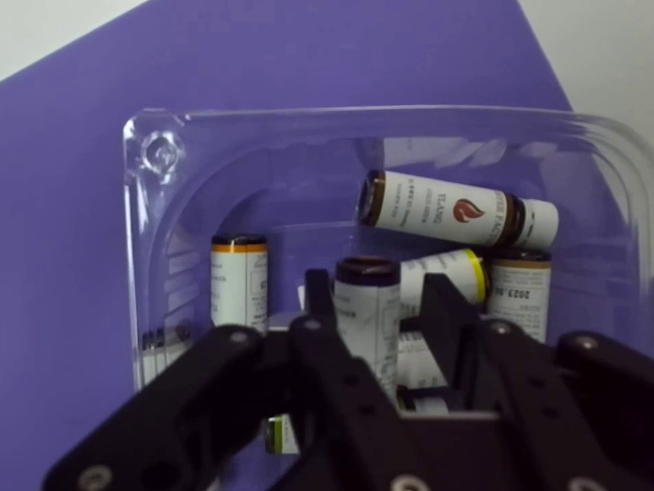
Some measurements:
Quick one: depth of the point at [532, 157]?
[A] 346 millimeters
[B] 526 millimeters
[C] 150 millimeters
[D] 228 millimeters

D

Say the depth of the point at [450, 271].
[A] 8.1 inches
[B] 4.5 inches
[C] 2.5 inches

A

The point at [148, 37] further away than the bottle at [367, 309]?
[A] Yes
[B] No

A

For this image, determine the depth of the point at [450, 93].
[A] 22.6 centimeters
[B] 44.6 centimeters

A

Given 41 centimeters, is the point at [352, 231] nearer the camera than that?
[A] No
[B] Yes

B

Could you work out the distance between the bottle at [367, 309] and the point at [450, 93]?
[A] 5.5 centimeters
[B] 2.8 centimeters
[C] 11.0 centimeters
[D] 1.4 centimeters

C

